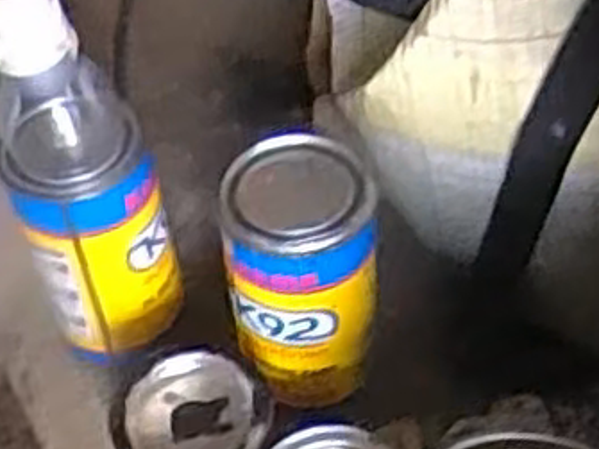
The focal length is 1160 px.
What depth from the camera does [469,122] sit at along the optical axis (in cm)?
53.1

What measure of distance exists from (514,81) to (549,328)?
15.6 centimetres

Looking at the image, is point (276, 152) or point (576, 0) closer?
point (576, 0)

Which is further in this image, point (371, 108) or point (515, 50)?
point (371, 108)

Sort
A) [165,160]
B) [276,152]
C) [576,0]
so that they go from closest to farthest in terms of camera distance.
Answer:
[576,0], [276,152], [165,160]

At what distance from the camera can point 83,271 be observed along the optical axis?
57.0 cm

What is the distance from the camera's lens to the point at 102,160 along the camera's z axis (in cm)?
53.8

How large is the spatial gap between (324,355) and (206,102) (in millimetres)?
255

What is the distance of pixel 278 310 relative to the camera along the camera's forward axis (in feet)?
1.744

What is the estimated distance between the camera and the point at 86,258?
1.850ft

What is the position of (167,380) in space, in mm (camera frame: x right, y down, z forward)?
(-62, 72, 537)

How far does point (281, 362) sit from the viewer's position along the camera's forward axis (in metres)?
0.559

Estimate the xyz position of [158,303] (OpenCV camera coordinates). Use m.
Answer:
(-0.074, 0.041, 0.606)

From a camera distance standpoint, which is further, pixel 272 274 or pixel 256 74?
pixel 256 74

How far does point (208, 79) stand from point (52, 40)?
282 mm

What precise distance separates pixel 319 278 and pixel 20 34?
16.3 centimetres

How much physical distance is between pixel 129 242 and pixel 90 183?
0.140 feet

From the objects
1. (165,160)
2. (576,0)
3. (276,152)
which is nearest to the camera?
(576,0)

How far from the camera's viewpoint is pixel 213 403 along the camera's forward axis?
536 mm

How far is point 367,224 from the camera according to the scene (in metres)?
0.517

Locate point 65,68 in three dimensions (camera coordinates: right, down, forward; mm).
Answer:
(-101, -67, 504)

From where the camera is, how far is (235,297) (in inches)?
21.31

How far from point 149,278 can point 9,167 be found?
0.304 feet
